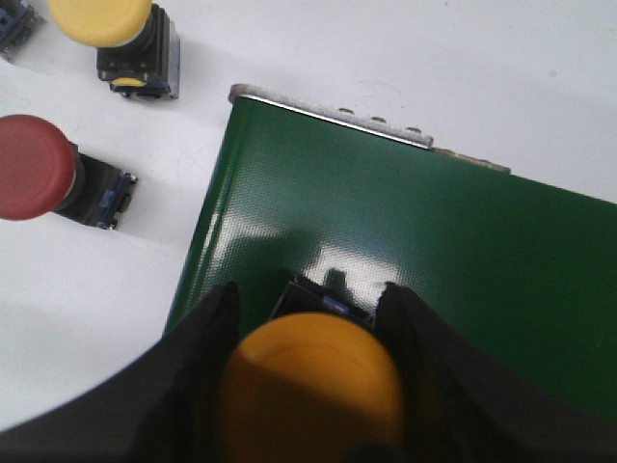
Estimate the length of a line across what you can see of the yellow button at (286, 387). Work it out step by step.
Actual size ~ 3.8 cm
Edges: (221, 387), (400, 387)
Size in the image = 400 - 221 = 179 px
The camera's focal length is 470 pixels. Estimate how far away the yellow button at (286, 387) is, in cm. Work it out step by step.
Distance = focal length * actual size / size in the image = 470 * 3.8 / 179 = 10.0 cm
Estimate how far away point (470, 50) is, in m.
0.263
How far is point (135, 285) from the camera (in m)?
0.240
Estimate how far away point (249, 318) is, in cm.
17.4
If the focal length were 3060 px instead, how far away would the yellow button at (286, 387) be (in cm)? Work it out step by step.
Distance = focal length * actual size / size in the image = 3060 * 3.8 / 179 = 65.0 cm
